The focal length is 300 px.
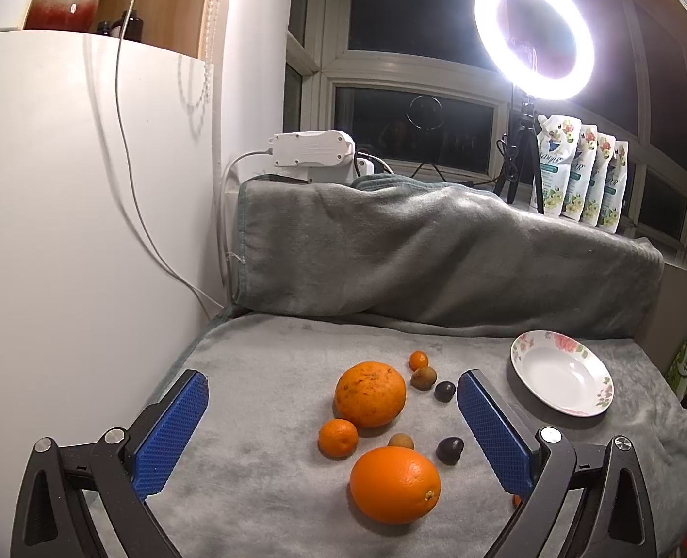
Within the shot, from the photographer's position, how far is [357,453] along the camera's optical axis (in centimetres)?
25.0

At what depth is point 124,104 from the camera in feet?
0.623

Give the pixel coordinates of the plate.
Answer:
(562, 376)

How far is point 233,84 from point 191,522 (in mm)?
552

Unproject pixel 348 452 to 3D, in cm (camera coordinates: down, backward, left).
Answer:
(16.1, -24.3, -0.6)

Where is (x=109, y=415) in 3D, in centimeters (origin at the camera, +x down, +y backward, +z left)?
(13.6, -20.8, 23.4)

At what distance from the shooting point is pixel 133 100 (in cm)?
20.1

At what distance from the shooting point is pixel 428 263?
394mm

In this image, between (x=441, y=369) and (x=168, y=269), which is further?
(x=441, y=369)

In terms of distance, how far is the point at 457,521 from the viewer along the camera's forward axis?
17.7 centimetres

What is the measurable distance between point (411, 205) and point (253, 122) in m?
0.327

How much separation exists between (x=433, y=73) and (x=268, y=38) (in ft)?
2.341

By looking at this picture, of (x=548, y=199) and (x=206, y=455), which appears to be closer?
(x=206, y=455)

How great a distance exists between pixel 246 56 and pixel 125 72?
278 millimetres

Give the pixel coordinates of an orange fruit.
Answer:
(517, 500)

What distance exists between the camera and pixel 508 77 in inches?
14.37

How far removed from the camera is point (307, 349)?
386 mm

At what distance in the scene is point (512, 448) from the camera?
6.6 cm

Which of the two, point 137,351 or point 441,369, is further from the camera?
point 441,369
